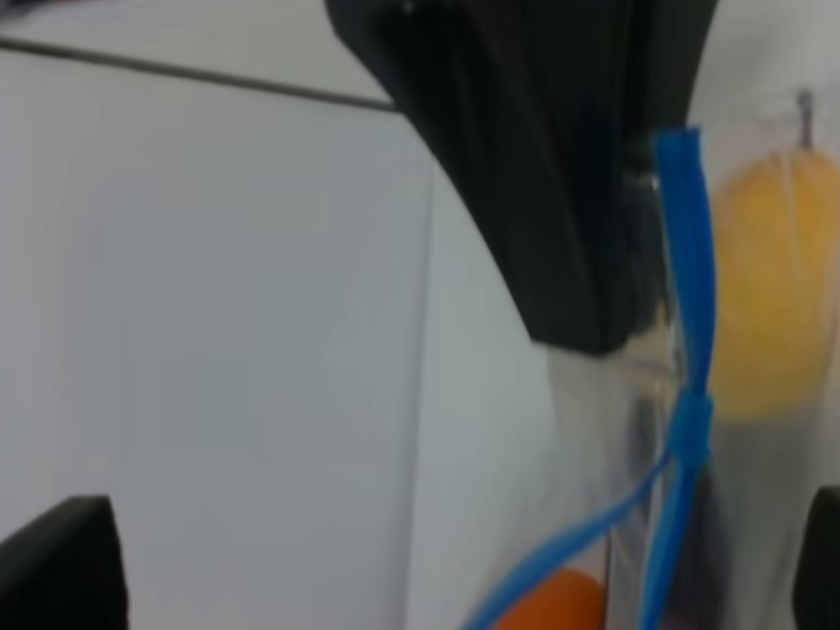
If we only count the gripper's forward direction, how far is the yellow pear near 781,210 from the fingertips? 16.4 centimeters
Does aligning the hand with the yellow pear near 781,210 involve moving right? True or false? True
